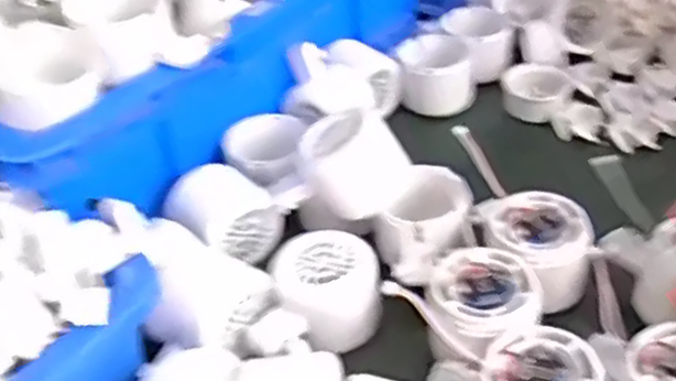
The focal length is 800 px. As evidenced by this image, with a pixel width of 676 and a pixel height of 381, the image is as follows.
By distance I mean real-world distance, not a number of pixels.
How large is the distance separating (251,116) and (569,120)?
0.24 metres

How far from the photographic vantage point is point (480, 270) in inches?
17.16

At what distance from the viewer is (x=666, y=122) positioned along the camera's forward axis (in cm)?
59.8

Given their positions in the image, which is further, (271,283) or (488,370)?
(271,283)

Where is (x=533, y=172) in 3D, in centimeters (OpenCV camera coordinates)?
(14.0, -1.3, 56.6)

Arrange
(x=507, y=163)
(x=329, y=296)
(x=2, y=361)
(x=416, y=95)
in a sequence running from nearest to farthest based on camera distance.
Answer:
(x=2, y=361)
(x=329, y=296)
(x=507, y=163)
(x=416, y=95)

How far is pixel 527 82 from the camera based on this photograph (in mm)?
627

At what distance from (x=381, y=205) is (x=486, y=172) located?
69 millimetres

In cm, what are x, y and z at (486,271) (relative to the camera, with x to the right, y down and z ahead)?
(8.1, 4.4, 43.4)

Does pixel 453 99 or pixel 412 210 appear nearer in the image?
pixel 412 210

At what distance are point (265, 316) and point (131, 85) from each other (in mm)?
158

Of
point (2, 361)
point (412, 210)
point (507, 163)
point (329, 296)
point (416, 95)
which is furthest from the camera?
point (416, 95)

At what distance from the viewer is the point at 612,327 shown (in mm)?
413

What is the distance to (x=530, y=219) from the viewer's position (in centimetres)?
46.4

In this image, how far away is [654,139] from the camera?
0.58m

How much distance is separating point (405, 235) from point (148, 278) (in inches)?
5.99

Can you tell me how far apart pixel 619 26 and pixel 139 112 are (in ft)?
1.37

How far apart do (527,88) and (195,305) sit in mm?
321

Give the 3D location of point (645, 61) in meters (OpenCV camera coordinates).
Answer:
(0.269, -0.113, 0.674)

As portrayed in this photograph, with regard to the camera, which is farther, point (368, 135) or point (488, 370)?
point (368, 135)

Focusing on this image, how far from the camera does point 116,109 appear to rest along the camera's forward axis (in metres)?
0.48

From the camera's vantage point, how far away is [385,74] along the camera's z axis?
62.6 cm

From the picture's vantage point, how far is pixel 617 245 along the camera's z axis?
1.509 ft
